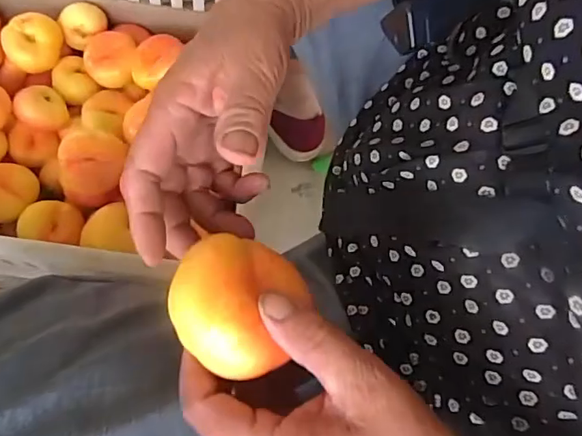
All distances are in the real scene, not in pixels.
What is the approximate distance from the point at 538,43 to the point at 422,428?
0.173m

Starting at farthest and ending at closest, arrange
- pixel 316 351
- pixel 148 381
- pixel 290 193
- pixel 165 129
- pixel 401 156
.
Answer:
pixel 290 193
pixel 401 156
pixel 148 381
pixel 165 129
pixel 316 351

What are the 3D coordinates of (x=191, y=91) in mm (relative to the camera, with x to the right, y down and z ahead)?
(-49, -63, 243)

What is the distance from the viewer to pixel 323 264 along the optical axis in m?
0.396

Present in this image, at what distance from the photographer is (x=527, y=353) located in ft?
0.894

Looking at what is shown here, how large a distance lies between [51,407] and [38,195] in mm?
349

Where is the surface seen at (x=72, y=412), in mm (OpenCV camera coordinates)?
(-109, 97, 240)

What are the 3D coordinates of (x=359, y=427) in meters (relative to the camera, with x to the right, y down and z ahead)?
(0.027, 0.086, 0.212)

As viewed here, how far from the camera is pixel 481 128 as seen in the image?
280 mm

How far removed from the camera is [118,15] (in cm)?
58.7

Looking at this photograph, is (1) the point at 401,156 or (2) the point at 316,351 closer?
(2) the point at 316,351

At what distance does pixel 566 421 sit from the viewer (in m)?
0.274

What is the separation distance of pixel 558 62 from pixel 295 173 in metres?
0.593

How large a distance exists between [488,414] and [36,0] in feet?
2.026

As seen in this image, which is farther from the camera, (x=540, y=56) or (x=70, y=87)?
(x=70, y=87)

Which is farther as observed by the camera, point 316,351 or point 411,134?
point 411,134

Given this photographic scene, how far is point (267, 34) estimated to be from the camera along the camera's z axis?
0.247 meters

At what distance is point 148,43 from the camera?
1.790 feet

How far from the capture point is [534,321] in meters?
0.265

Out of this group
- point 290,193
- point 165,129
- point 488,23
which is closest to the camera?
point 165,129

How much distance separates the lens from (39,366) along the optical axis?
249 millimetres

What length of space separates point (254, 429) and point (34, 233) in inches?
15.44

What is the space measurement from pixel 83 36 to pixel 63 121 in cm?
11.5
